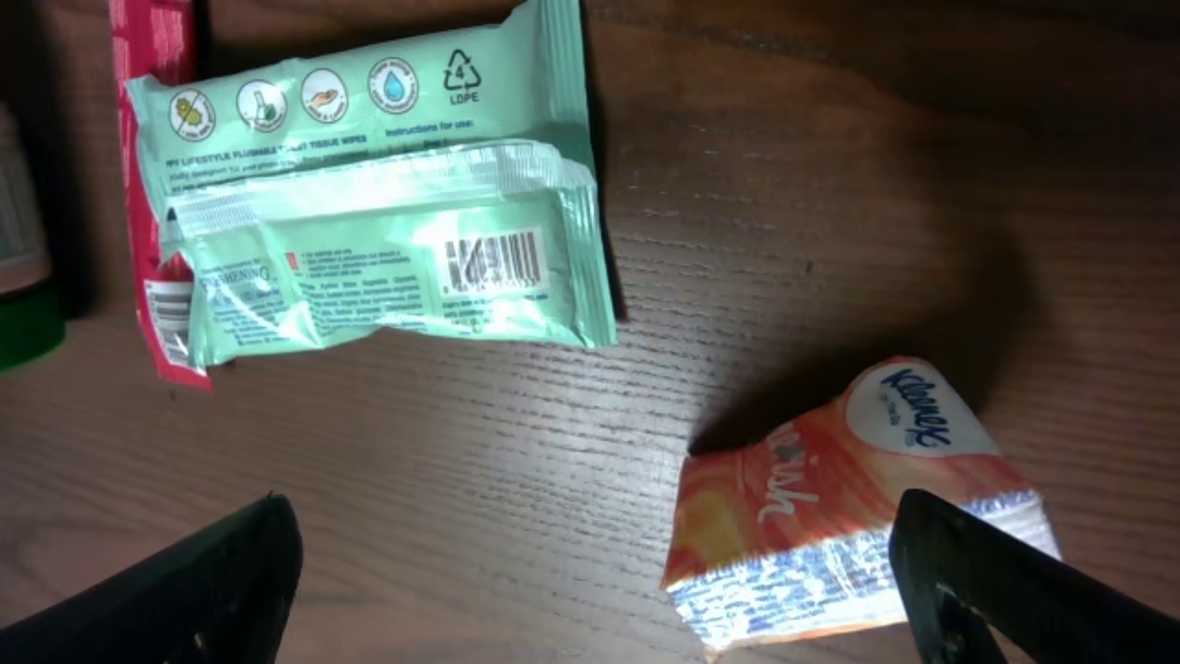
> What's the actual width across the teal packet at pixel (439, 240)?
Probably around 43 mm.
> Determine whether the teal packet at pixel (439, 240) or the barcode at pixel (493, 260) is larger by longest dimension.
The teal packet is physically larger.
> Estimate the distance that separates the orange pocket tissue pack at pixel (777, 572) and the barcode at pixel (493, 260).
It's about 96 mm.
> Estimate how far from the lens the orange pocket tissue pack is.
118 mm.
